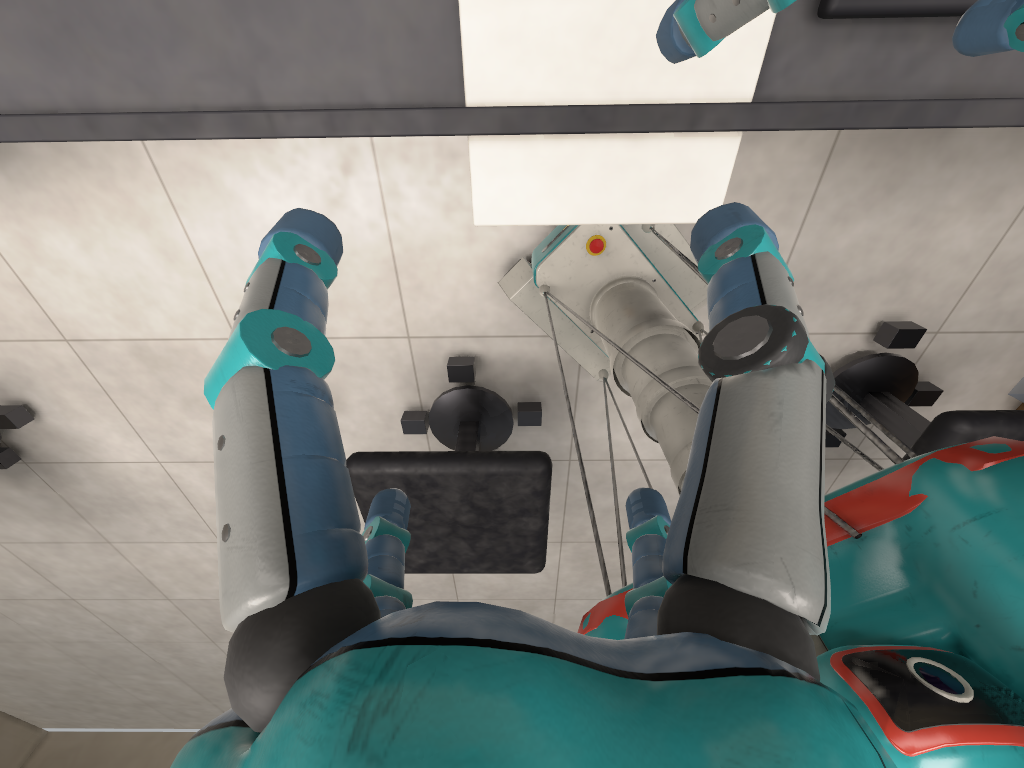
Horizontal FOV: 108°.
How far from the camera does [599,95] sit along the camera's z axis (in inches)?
12.20

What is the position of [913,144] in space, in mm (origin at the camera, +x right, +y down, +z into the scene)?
(1040, -620, 970)

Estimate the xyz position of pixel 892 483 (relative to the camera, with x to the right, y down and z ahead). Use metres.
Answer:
(0.285, 0.075, 0.280)

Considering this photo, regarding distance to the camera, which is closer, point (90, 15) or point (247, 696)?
point (247, 696)

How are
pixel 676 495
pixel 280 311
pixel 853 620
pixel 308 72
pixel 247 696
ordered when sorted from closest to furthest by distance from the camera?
pixel 247 696 < pixel 280 311 < pixel 853 620 < pixel 308 72 < pixel 676 495

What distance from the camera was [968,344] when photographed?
1294 millimetres

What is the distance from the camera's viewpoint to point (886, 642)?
0.254 metres

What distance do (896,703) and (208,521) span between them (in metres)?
2.465

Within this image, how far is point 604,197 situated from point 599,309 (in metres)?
0.570

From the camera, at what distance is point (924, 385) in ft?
4.378

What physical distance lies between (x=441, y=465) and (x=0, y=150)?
1437mm

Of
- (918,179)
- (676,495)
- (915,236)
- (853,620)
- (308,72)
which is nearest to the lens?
(853,620)

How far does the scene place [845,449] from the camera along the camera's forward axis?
157.5cm

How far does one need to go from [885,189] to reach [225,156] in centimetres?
178.8

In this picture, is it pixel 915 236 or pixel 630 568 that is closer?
pixel 915 236

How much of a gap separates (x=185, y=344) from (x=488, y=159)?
1490 millimetres

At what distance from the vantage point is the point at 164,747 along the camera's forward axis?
3762mm

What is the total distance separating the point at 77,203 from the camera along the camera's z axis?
1061 mm

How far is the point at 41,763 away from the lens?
3677mm

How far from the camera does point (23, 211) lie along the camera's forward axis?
107.3 cm

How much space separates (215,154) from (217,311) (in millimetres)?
484

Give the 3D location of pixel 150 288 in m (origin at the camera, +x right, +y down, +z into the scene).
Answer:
(-1.158, -0.306, 1.200)
